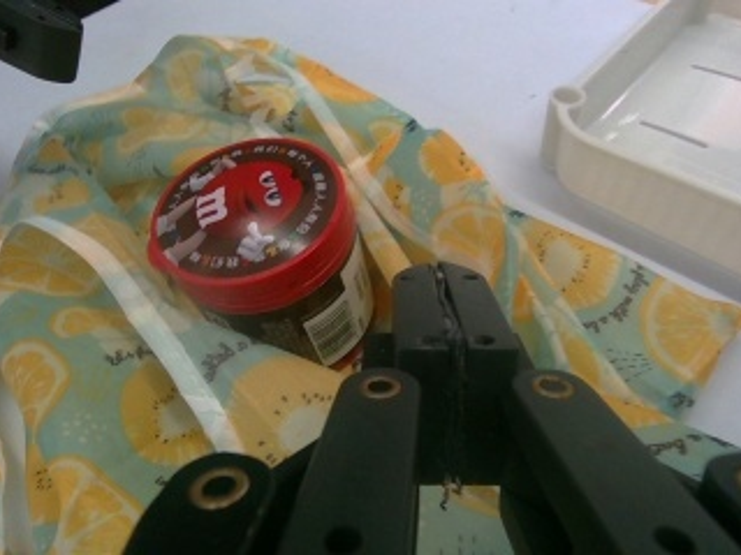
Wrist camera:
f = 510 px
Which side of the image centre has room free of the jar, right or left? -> Right.
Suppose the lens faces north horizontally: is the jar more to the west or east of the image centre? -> West.
